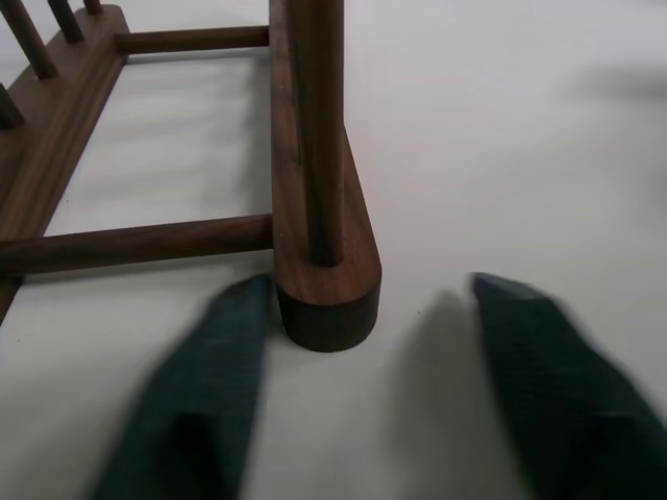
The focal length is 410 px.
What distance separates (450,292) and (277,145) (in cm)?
6.5

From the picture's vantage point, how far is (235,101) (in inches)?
6.97

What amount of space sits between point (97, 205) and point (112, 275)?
3.6 cm

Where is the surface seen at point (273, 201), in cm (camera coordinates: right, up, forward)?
(-1.5, 1.3, 10.5)

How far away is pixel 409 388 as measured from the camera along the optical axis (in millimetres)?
90

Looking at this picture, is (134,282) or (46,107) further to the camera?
(46,107)

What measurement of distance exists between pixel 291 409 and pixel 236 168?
0.291 feet

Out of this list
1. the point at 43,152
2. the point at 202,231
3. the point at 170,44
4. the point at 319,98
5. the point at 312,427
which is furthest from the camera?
the point at 170,44

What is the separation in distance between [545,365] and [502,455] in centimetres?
2.3

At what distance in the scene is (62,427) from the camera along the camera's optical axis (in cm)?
8.3

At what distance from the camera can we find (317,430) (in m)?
0.084

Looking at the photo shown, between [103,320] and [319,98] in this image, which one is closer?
[319,98]

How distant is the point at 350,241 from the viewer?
0.097 metres

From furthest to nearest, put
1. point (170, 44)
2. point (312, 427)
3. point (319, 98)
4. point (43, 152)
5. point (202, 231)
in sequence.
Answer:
point (170, 44) > point (43, 152) > point (202, 231) > point (312, 427) > point (319, 98)

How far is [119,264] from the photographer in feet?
0.345

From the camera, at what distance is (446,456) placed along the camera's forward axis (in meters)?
0.081

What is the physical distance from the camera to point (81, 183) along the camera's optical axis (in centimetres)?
14.1

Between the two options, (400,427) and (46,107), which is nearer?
(400,427)

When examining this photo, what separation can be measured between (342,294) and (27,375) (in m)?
0.073

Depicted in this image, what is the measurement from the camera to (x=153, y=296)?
0.105 metres

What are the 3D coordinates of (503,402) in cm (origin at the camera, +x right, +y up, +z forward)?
(3.6, -3.2, 8.6)

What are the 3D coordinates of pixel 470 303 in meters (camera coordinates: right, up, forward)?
(0.035, -0.014, 0.106)

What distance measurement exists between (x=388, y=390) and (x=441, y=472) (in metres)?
0.019
